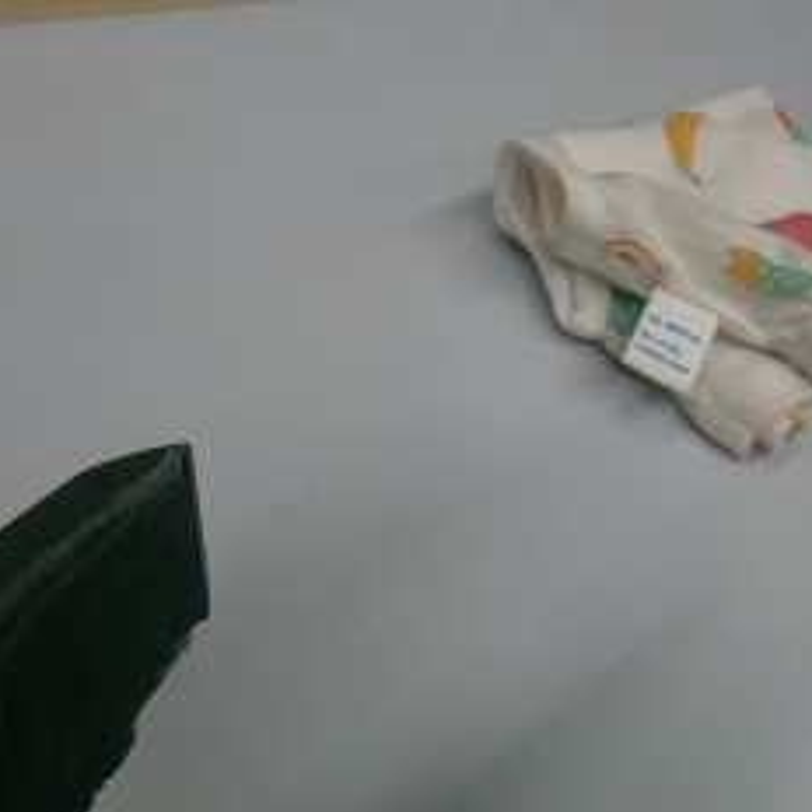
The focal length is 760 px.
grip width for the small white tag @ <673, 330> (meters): 0.019
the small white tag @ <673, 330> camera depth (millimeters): 210
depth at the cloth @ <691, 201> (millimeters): 231
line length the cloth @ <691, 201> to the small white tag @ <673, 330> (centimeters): 4.8
